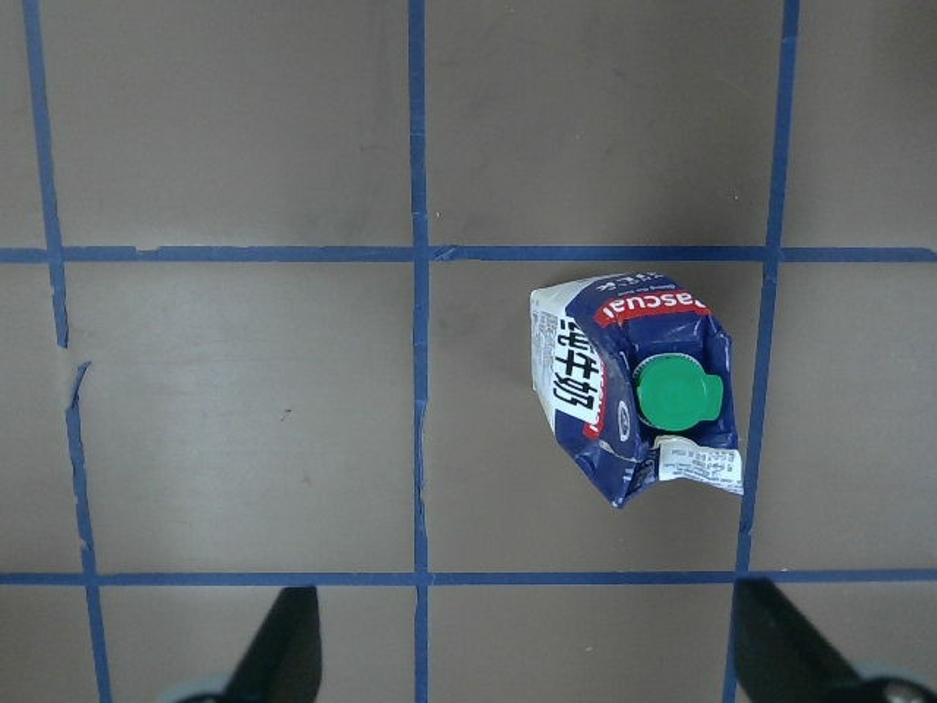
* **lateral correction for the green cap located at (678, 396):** right
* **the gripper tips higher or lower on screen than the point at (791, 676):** higher
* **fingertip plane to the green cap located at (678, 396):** 12 cm
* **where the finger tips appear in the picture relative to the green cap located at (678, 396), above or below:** below
